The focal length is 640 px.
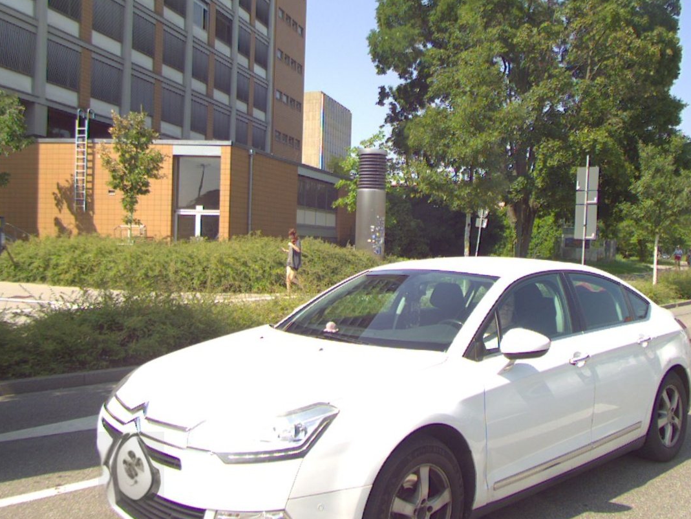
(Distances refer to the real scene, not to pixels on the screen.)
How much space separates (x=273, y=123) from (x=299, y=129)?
6.41 meters

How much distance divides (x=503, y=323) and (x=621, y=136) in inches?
1338

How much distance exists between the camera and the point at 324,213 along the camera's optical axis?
3478 cm

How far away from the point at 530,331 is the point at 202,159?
24.6 m

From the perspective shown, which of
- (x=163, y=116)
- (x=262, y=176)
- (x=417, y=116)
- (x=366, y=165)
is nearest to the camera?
(x=417, y=116)

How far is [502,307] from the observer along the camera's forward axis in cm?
405

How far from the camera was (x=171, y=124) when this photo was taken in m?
42.2

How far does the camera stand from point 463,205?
43.4ft

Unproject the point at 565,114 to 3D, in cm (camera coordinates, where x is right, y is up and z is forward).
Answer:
(1098, 696, 3269)

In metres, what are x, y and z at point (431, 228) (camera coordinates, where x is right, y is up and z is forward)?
(5.73, 2.02, 43.44)

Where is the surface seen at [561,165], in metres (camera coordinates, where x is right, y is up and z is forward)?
(11.47, 4.81, 34.91)

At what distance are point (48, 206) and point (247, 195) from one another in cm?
857

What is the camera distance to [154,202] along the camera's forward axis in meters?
25.6

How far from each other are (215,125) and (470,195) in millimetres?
37335

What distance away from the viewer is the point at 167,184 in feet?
83.5

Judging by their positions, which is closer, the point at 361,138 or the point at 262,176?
the point at 361,138

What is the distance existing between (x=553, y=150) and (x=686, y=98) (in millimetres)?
7916

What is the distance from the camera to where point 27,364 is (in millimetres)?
6753

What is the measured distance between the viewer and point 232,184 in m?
25.1

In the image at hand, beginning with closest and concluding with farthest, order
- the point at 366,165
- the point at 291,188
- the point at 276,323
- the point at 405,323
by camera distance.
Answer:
the point at 276,323 → the point at 405,323 → the point at 366,165 → the point at 291,188

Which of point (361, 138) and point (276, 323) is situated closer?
point (276, 323)

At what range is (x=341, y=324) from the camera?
12.9ft

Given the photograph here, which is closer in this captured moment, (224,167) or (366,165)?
(366,165)
